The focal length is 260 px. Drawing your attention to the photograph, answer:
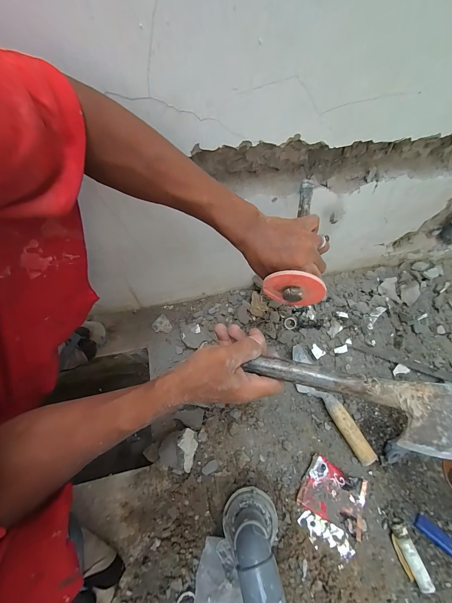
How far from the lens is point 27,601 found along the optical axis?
201 mm

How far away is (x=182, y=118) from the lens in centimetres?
31.8

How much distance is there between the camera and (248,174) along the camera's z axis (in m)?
0.439

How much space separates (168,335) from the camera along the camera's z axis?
62.3 centimetres

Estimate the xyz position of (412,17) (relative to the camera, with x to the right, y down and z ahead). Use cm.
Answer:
(19.4, -29.5, 26.3)

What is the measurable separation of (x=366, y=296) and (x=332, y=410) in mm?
301

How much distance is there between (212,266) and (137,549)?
0.503 m

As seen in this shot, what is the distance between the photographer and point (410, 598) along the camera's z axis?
0.395m

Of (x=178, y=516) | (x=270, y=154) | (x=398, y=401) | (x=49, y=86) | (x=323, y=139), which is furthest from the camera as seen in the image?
(x=178, y=516)

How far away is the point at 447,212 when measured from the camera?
59.0 cm

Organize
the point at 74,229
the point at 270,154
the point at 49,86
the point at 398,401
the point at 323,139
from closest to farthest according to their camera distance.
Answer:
the point at 49,86
the point at 398,401
the point at 74,229
the point at 323,139
the point at 270,154

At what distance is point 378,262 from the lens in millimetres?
648

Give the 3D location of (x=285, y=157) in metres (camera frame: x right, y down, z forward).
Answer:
(0.098, -0.233, 0.419)

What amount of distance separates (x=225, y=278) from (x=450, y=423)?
1.494 ft

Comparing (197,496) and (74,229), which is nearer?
(74,229)

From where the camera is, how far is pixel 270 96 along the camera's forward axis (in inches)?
12.14

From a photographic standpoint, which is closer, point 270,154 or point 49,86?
point 49,86

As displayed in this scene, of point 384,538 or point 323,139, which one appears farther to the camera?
point 384,538

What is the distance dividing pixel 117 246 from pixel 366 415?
590mm

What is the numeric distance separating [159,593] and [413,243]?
862mm

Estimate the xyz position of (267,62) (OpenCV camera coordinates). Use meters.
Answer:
(0.045, -0.258, 0.281)

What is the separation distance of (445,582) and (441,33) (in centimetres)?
76.0

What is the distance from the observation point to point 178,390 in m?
0.270
